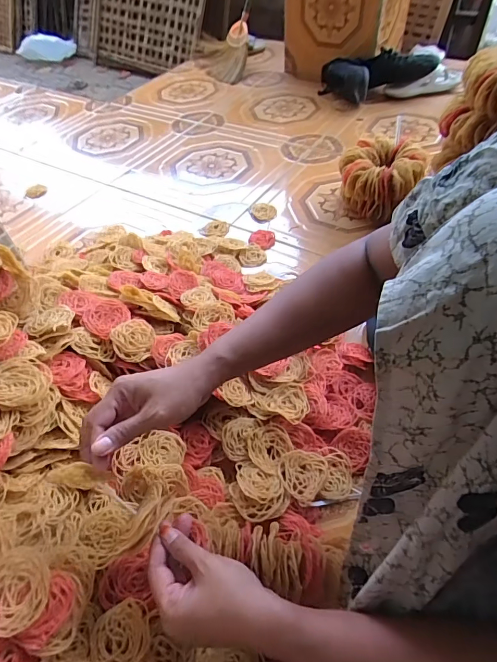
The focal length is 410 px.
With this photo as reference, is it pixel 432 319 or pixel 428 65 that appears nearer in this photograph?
pixel 432 319

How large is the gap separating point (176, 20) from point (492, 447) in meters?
2.069

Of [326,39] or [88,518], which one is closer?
[88,518]

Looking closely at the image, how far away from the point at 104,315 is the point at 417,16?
1640 millimetres

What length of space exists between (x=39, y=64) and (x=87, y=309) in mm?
2157

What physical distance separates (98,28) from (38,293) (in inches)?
79.41

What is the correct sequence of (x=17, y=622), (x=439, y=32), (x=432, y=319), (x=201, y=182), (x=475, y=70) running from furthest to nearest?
1. (x=439, y=32)
2. (x=201, y=182)
3. (x=475, y=70)
4. (x=17, y=622)
5. (x=432, y=319)

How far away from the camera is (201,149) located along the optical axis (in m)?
1.172

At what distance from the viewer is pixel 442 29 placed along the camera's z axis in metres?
1.537

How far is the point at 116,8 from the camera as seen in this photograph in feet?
6.074

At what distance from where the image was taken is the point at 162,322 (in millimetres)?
621

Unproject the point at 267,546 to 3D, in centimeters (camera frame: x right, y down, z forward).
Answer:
(2.0, 22.3, 42.2)

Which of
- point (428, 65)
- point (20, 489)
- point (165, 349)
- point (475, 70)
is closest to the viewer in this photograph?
point (20, 489)

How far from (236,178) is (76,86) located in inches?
49.88

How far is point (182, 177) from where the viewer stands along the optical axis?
1075 mm

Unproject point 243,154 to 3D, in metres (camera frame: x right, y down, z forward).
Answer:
(-0.014, -0.486, 1.127)

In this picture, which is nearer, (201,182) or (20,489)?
(20,489)

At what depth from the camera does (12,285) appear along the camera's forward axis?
20.87 inches

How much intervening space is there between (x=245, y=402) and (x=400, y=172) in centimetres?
54.5

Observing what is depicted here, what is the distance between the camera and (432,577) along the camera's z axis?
0.955 feet

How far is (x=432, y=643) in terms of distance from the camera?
0.964 feet

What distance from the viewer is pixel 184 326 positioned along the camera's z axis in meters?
0.631

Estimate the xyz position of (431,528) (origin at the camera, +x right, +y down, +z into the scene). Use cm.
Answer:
(11.5, 12.5, 25.8)
